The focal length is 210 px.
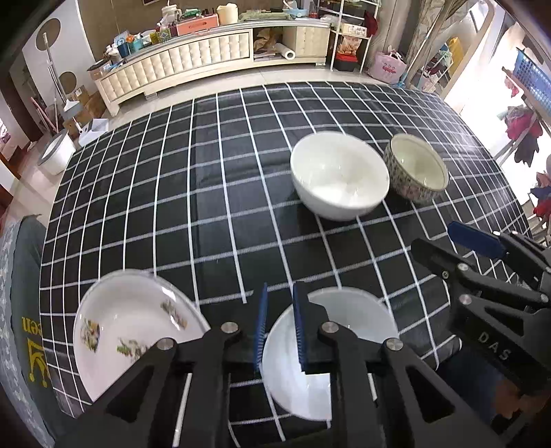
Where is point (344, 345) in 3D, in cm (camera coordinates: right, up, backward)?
(2.3, -4.0, -6.4)

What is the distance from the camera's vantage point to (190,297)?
0.208 m

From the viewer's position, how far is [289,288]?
8.54 inches

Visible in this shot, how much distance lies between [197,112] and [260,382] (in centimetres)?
44.1

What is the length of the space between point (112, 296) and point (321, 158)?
11.47 inches

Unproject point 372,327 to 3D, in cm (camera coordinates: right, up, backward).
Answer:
(8.6, -8.8, -16.6)

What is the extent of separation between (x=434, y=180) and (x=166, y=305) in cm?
37.9

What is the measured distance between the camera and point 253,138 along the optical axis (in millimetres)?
306

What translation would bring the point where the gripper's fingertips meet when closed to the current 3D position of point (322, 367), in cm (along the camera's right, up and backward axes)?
(1.6, -1.4, 6.7)

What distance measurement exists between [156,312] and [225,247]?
0.105 metres

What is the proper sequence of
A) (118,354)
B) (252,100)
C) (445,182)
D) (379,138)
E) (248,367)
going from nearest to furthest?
1. (248,367)
2. (118,354)
3. (445,182)
4. (379,138)
5. (252,100)

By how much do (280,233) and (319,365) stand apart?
7.30 inches

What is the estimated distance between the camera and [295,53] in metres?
1.181

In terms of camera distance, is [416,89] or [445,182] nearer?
[445,182]

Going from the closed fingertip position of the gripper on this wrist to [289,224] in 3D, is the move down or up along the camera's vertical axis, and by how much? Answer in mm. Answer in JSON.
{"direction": "up", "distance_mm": 43}

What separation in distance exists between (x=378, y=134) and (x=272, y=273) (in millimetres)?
311

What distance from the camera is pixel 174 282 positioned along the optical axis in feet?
0.701

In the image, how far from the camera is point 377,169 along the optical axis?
224 mm

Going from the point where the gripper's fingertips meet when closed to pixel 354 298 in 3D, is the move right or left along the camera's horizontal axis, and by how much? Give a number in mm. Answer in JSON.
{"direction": "right", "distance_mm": 64}

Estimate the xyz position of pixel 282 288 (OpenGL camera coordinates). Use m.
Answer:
(0.004, -0.061, -0.217)

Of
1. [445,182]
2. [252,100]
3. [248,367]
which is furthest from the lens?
[252,100]

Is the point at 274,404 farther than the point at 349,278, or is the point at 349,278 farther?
the point at 349,278

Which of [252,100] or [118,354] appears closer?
[118,354]

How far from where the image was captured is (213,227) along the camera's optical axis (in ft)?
0.797

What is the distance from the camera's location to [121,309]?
6.65 inches

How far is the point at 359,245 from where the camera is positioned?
23.9 cm

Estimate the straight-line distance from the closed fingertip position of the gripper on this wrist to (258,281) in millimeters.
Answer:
93
